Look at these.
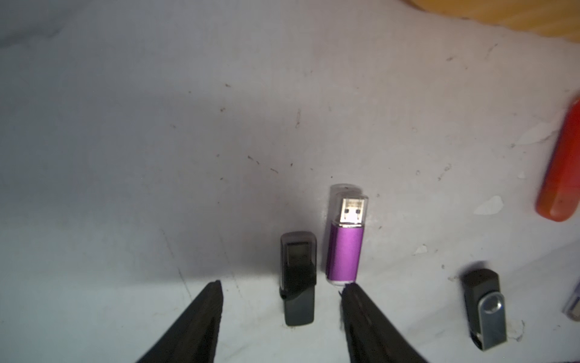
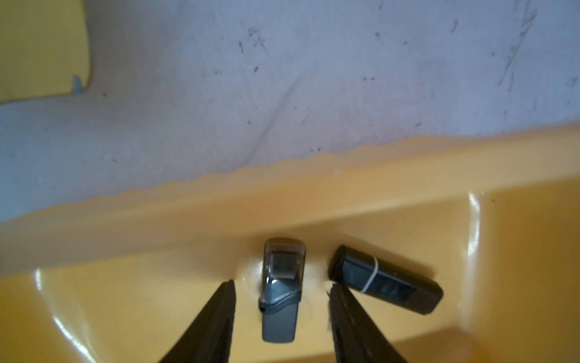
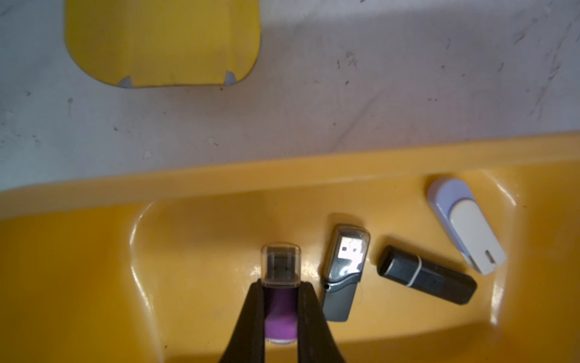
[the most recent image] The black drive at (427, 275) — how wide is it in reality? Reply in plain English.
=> I'd put it at 0.017 metres.
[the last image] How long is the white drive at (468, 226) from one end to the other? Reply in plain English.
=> It's about 0.059 metres long.
